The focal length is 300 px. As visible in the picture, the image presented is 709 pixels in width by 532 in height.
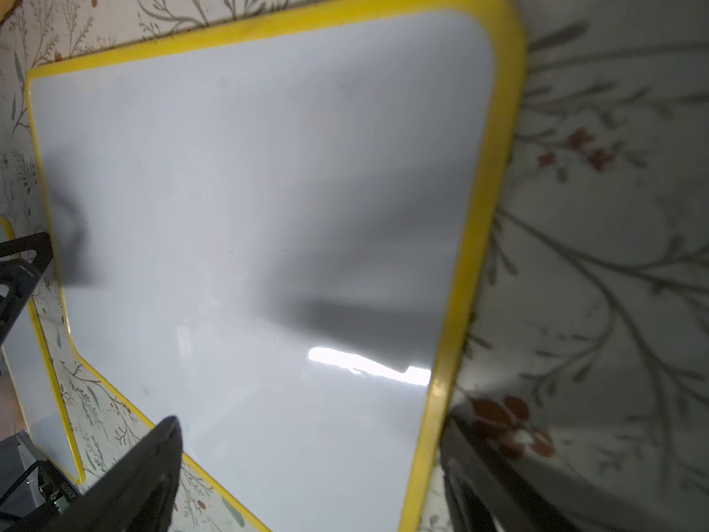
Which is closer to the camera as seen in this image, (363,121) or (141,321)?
(363,121)

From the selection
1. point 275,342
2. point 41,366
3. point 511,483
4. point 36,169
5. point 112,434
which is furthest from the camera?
point 41,366

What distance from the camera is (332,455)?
0.12 meters

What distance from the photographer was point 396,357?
10.3 cm

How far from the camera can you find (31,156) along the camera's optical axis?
0.21 meters

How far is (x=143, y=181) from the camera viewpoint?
146 millimetres

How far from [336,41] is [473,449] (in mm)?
111

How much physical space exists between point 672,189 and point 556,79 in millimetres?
30

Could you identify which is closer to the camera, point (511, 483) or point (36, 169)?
point (511, 483)

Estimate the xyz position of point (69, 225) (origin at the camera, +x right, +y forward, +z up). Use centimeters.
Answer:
(-21.6, 20.2, 2.9)

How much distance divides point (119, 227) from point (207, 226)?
3.30 inches

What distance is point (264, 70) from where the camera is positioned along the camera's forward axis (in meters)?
0.10

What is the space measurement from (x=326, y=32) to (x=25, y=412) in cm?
65.3

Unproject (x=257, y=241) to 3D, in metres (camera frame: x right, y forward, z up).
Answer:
(-0.040, 0.119, 0.009)

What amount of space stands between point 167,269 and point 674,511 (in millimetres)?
192

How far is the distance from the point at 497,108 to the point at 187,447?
0.23 metres

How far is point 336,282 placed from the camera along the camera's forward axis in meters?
0.11

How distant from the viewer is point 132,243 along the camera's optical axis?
16.2 centimetres

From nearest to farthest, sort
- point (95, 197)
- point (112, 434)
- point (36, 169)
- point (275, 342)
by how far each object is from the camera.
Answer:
1. point (275, 342)
2. point (95, 197)
3. point (36, 169)
4. point (112, 434)

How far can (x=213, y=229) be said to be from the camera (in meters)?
0.13

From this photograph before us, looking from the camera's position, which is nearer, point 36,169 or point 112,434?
point 36,169

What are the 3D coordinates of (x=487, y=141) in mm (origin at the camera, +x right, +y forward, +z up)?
(32, 80, 29)

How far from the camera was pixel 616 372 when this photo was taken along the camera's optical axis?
0.08 metres
